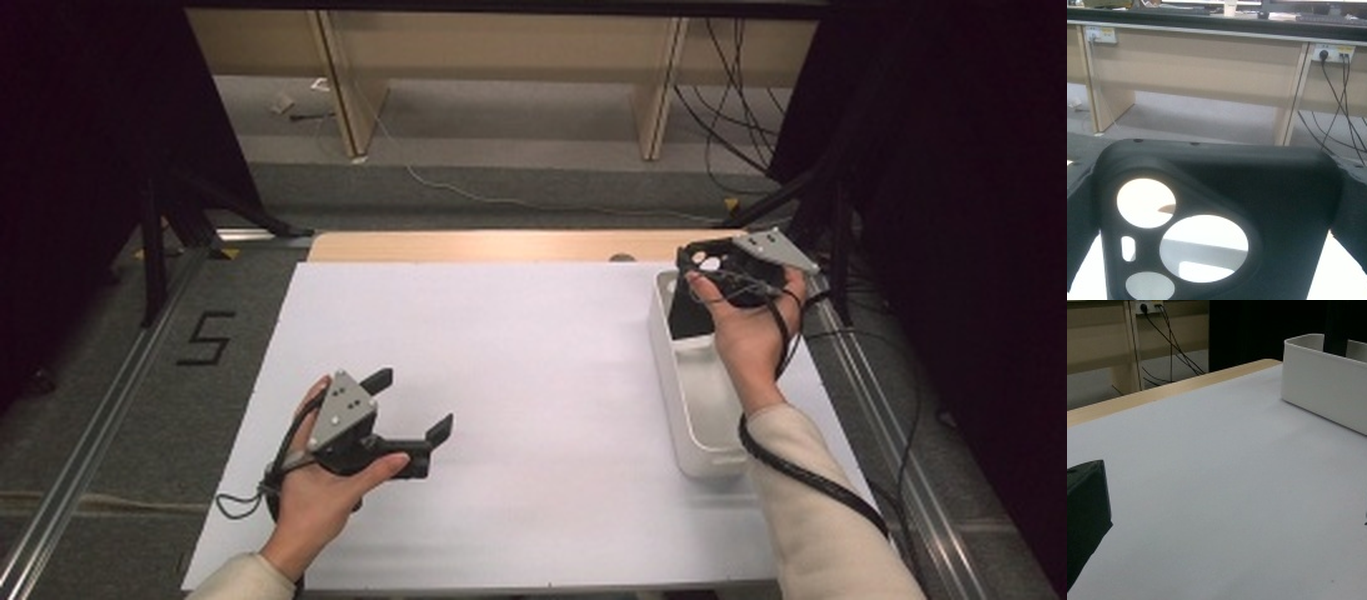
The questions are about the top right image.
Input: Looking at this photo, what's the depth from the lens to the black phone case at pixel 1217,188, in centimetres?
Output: 7.7 centimetres
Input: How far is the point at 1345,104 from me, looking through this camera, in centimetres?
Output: 143.0 centimetres
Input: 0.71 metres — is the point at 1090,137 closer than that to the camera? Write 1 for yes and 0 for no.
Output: 0
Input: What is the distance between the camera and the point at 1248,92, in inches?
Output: 59.7 inches
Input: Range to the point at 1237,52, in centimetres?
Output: 140.5 centimetres
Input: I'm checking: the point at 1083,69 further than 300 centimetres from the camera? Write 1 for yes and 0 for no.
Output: 0
